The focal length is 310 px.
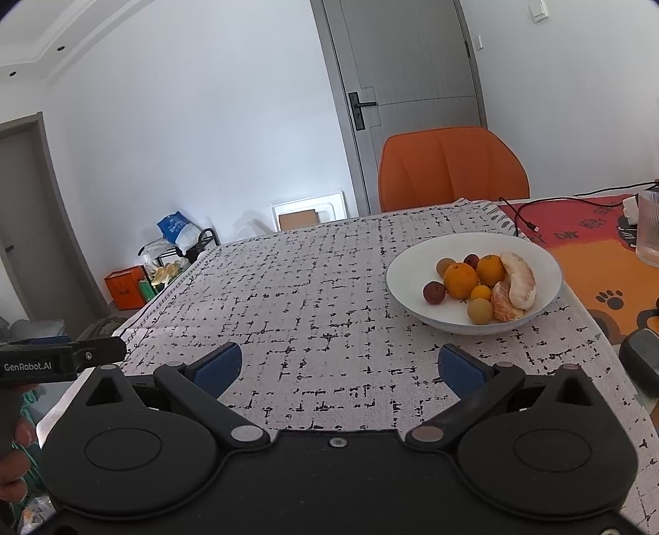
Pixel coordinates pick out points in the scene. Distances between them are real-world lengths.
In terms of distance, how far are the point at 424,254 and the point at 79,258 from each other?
283.2 cm

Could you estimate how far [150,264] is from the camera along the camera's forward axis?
1980mm

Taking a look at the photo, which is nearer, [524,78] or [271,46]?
[524,78]

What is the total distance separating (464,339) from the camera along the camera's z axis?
0.283 m

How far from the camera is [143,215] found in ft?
6.609

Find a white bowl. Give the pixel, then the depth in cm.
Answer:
[412, 263], 38.6 cm

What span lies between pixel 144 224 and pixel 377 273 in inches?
89.96

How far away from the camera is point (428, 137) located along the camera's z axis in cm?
87.0

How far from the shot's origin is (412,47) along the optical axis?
139.4 cm

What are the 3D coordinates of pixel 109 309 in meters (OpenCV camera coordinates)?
(-2.103, 0.336, 2.243)

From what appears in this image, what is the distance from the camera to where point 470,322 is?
11.58 inches

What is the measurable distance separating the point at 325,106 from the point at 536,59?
46.71 inches

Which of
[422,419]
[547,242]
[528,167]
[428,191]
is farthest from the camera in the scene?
[528,167]

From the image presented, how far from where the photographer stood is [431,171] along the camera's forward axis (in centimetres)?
86.0

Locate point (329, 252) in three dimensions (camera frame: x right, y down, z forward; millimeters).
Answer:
(-16, -35, 536)

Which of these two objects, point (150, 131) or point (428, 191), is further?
point (150, 131)

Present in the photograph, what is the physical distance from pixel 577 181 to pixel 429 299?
3.214 ft

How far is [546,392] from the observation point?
6.4 cm
